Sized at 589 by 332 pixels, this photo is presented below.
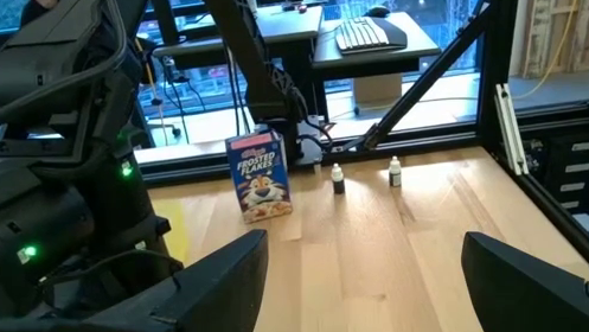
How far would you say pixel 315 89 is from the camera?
3.680ft

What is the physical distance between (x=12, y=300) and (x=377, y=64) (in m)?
0.989

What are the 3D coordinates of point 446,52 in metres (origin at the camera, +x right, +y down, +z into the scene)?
(0.242, -0.180, 0.597)

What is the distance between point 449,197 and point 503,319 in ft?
1.651

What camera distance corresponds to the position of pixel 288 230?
0.544 metres

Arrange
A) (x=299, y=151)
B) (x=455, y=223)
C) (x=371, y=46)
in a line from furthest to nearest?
(x=371, y=46) > (x=299, y=151) > (x=455, y=223)

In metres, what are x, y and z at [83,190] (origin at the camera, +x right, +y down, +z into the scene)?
(-0.137, 0.016, 0.262)

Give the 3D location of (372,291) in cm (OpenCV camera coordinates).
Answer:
(8.9, 14.1, 42.2)

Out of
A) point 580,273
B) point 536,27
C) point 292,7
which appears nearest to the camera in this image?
point 580,273

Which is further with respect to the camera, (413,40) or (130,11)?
(413,40)

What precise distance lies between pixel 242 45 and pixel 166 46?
689 mm

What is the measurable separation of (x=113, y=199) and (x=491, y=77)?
1.923ft

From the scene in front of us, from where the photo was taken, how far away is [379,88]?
2.624 m

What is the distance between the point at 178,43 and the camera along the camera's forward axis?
1.138 m

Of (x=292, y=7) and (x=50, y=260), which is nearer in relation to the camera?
(x=50, y=260)

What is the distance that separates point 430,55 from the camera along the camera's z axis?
1.015 metres

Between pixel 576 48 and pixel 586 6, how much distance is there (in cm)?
32.7

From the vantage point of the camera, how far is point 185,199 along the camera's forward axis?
2.172ft

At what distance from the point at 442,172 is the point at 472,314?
28.3 centimetres

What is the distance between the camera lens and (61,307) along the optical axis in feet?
0.846

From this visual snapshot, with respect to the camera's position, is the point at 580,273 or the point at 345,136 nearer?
the point at 580,273

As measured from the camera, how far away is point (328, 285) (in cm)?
44.3

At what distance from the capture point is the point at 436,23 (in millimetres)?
3364
